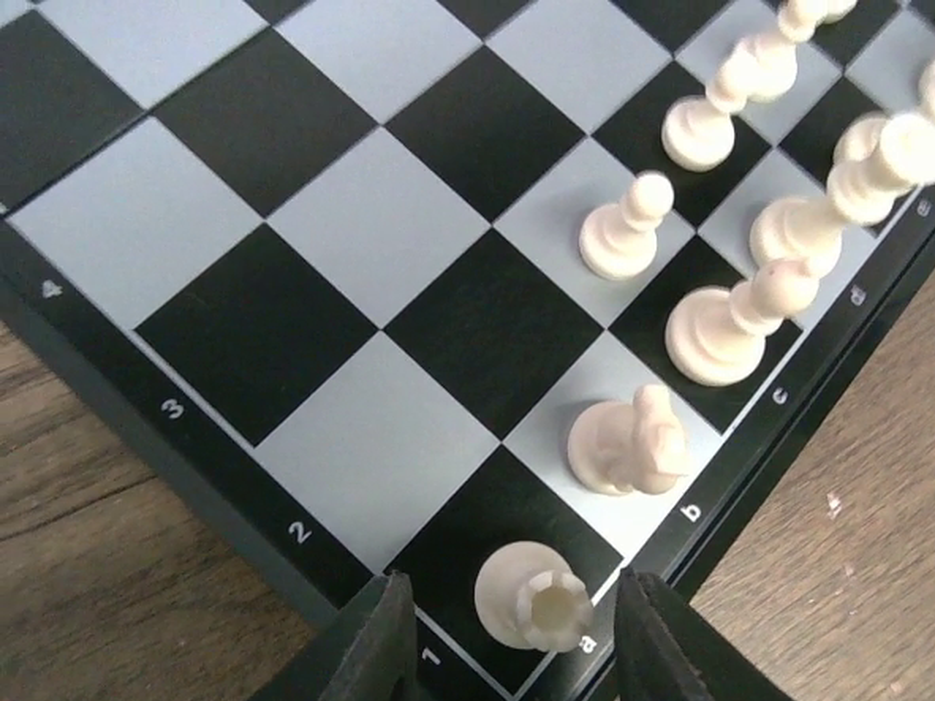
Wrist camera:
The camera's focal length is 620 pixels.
The sideways and vertical offset from the gripper's axis to the board at (293, 217) is 44 mm left and 50 mm up.
The gripper's remaining advance to be level with the board at (293, 217) is 52 mm.
